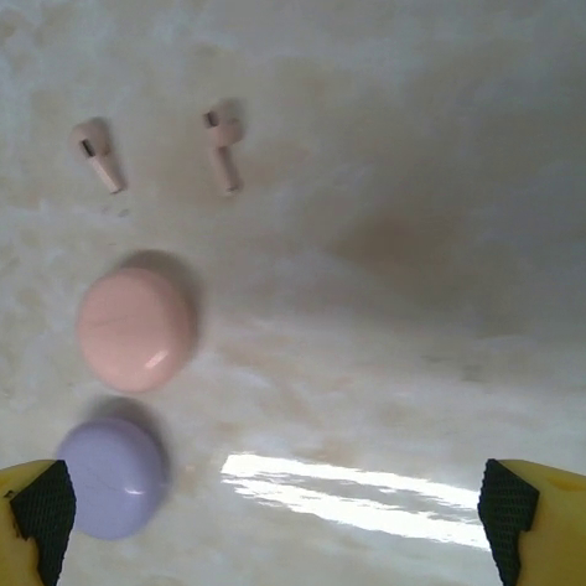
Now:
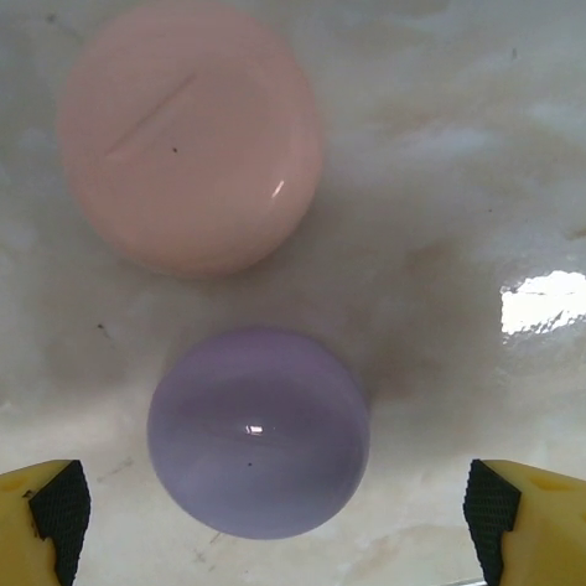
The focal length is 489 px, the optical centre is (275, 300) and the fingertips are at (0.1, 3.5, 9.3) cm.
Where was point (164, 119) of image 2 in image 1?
[118, 322]
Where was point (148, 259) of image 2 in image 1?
[93, 370]
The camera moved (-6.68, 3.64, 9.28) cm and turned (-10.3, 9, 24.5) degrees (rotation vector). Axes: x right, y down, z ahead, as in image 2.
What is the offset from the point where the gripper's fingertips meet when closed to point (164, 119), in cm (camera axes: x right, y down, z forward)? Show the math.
Match in image 1: (118, 322)
Lens distortion: small
Without the rotation = (118, 322) rotated by (10.3, -9, -24.5) degrees = (37, 319)
Shift in y = 319 - 119 = 200 px
Pixels from centre = 319 - 300 = 19 px
Depth = (focal length * move down - pixels from centre * move ahead) / shift = (489 * 3.64 - 19 * 9.28) / 200 = (1779.96 - 176.32) / 200 = 1603.64 / 200 = 8.0 cm
Right of the camera = (x - centre x) * depth / focal length = (164 - 275) * 8.0 / 489 = -1.8 cm
Down from the camera = (y - centre y) * depth / focal length = (119 - 300) * 8.0 / 489 = -3.0 cm
Offset = (right, down, depth) - fingertips = (-1.8, -3.0, 8.0) - (0.1, 3.5, 9.3) = (-1.9, -6.5, -1.3) cm
Between the fingers? no
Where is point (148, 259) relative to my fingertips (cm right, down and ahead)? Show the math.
Match in image 1: (93, 370)
Lens distortion: small
Without the rotation = (93, 370) rotated by (10.3, -9, -24.5) degrees = (37, 375)
Shift in y = 375 - 259 = 116 px
Pixels from centre = 375 - 300 = 75 px
Depth = (focal length * move down - pixels from centre * move ahead) / shift = (489 * 3.64 - 75 * 9.28) / 116 = (1779.96 - 696) / 116 = 1083.96 / 116 = 9.3 cm
Right of the camera = (x - centre x) * depth / focal length = (148 - 275) * 9.3 / 489 = -2.4 cm
Down from the camera = (y - centre y) * depth / focal length = (259 - 300) * 9.3 / 489 = -0.8 cm
Offset = (right, down, depth) - fingertips = (-2.4, -0.8, 9.3) - (0.1, 3.5, 9.3) = (-2.5, -4.3, 0.0) cm
Between the fingers? no
